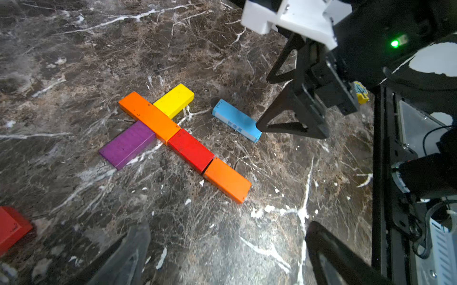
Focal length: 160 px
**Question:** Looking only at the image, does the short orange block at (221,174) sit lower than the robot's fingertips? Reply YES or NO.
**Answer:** NO.

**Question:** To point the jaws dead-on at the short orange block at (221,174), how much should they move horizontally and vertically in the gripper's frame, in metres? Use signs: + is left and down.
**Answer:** [0.004, 0.049]

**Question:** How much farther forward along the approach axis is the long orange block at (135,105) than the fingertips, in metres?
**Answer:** 0.160

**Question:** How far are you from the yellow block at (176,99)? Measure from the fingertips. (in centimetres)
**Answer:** 20.3

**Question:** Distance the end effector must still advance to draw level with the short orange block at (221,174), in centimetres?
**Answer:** 10.7

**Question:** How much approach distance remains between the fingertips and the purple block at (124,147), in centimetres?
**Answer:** 10.9

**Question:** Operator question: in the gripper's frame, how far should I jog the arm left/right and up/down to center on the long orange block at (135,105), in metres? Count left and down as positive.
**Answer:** [0.126, -0.024]

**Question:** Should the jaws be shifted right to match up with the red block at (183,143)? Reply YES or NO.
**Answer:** NO.

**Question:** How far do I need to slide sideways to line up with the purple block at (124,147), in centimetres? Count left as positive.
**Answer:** 12.3

